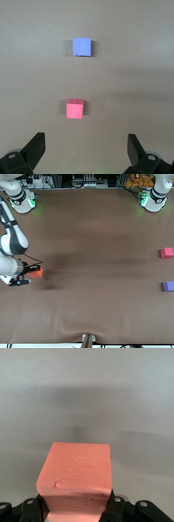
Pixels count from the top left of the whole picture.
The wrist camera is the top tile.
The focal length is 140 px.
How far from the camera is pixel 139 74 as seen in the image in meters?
0.552

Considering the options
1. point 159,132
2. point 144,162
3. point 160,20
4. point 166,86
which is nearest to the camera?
point 144,162

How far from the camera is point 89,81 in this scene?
569 millimetres

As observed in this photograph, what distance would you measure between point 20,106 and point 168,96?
0.625 m

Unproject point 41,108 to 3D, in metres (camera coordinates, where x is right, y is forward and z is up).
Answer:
(-0.194, 0.607, -0.092)

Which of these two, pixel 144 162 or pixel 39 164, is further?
pixel 39 164

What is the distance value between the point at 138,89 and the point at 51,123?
400 millimetres

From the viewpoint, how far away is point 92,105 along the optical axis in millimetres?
591

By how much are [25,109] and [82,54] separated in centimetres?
34.6

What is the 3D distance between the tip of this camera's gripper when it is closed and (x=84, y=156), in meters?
0.549

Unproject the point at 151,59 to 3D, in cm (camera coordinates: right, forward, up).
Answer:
(25.1, 53.7, 10.8)

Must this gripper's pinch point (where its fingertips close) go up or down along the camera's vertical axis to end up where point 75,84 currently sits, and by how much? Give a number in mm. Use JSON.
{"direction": "up", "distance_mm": 72}

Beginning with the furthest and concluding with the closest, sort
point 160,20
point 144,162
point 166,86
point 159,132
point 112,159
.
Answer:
point 112,159, point 159,132, point 166,86, point 160,20, point 144,162

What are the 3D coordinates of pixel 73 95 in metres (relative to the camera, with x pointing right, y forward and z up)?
(-0.057, 0.586, -0.034)

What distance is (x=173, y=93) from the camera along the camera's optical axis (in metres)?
0.561

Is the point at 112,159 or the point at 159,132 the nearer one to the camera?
the point at 159,132

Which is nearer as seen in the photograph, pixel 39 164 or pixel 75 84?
pixel 75 84

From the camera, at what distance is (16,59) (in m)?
0.566

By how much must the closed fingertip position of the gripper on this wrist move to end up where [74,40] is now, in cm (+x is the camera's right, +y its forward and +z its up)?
(-4.2, 32.1, 22.3)

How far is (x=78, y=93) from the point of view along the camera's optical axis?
0.584m

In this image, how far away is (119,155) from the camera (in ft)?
2.097

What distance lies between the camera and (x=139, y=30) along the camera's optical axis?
51.6 centimetres

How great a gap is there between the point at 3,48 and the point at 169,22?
2.096ft

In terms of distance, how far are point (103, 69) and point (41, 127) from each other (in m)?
0.369

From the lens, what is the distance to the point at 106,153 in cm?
64.0

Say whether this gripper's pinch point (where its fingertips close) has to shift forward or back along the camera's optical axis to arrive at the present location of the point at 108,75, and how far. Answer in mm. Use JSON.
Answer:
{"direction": "forward", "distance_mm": 396}

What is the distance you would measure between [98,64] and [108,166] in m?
0.481
